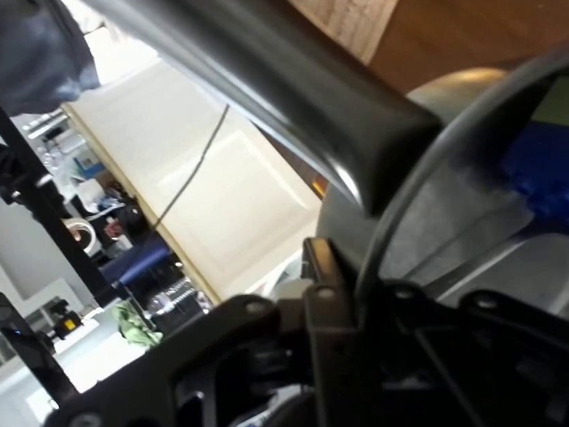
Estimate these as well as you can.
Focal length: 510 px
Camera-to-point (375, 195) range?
approximately 0.14 metres

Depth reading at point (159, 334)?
approximately 1.91 metres

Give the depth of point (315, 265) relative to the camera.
approximately 0.15 metres

